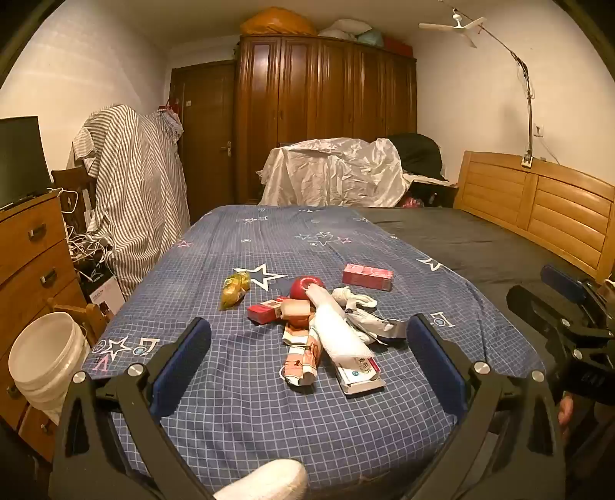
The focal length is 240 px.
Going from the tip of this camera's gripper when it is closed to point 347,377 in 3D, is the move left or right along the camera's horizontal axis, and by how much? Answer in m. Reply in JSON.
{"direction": "right", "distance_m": 0.051}

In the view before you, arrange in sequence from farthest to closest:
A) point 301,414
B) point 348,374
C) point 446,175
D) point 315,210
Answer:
1. point 446,175
2. point 315,210
3. point 348,374
4. point 301,414

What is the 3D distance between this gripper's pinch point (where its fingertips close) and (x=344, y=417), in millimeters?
209

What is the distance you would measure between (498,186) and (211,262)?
1.79 meters

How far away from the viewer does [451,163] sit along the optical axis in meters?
1.73

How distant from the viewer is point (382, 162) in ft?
5.78

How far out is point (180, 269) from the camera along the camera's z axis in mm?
602

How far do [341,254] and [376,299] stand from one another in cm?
27.3

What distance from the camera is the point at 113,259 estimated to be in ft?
2.87

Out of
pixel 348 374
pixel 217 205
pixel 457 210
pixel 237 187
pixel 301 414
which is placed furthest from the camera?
pixel 217 205

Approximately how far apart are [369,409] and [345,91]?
2.47 metres

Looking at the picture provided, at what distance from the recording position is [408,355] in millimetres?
344

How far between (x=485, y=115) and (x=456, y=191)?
72.8 cm

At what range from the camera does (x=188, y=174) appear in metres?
2.36

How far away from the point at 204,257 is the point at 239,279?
9.27 inches

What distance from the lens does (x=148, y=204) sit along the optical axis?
124.6 centimetres

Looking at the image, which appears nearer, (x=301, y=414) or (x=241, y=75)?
(x=301, y=414)

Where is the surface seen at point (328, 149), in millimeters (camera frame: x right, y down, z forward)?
(138, -795, 1641)

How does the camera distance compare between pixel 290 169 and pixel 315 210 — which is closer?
pixel 315 210

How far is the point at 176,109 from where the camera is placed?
2.02 metres

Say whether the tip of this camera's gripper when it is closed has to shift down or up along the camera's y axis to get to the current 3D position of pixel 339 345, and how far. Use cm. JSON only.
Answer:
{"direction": "down", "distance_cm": 9.2}

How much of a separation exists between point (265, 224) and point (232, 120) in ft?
6.40

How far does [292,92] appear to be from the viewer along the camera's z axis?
1.84 m

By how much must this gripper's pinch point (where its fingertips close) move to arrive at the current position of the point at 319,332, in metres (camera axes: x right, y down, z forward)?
(0.013, 0.079, 0.207)

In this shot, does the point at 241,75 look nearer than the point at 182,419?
No

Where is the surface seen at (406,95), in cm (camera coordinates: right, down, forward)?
(105.4, -175.7, 199.7)

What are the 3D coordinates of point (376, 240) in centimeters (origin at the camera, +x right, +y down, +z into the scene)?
(26.4, -6.1, 92.4)
